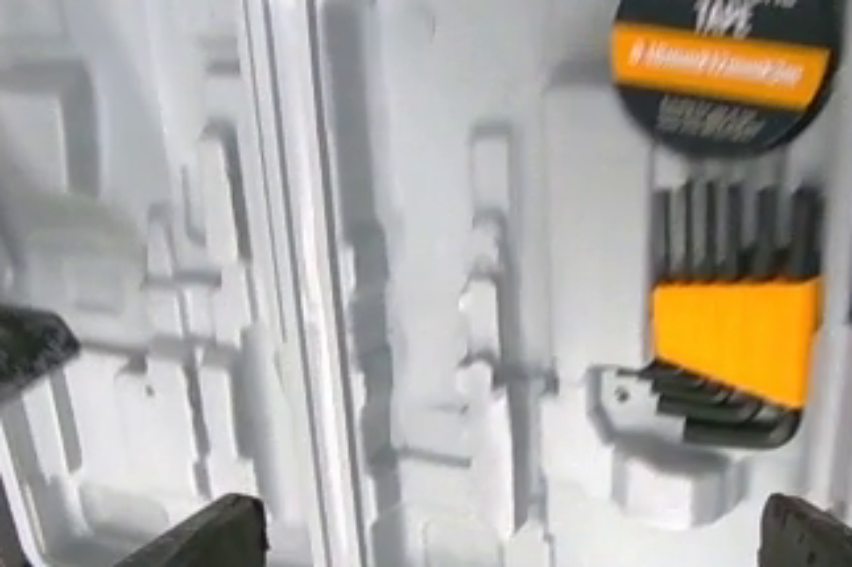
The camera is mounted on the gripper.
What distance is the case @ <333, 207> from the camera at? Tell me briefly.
The camera is separated from the case @ <333, 207> by 0.260 metres.

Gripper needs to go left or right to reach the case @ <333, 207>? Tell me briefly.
Relative to my fingers, the case @ <333, 207> is on my left.

